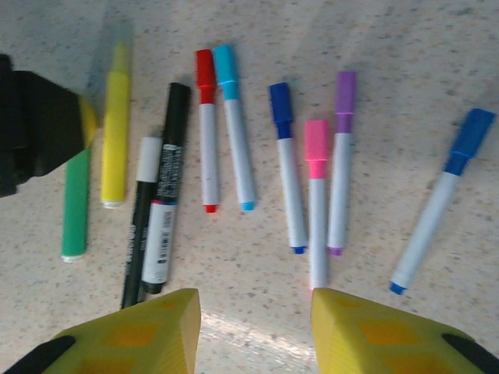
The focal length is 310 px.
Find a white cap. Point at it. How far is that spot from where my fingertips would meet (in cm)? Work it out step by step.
Where the fingertips would meet: pixel (255, 303), depth ~ 9.3 cm
White cap: pixel (149, 158), depth ~ 21.0 cm
Forward = object depth - fingertip depth = 21.0 - 9.3 = 11.7 cm
Right of the fingertips ~ -7.1 cm
Down from the fingertips ~ -5.6 cm
Straight-line distance = sqrt(forward**2 + right**2 + down**2) = sqrt(11.7**2 + (-7.1)**2 + (-5.6)**2) = 14.8 cm
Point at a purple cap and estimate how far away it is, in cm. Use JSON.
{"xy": [345, 93], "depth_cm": 17.3}
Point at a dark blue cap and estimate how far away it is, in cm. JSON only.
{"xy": [280, 102], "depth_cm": 18.3}
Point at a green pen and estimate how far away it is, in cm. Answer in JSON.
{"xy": [75, 199], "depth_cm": 23.0}
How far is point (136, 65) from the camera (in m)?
0.226
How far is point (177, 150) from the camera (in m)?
0.205
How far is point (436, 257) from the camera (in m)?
0.172
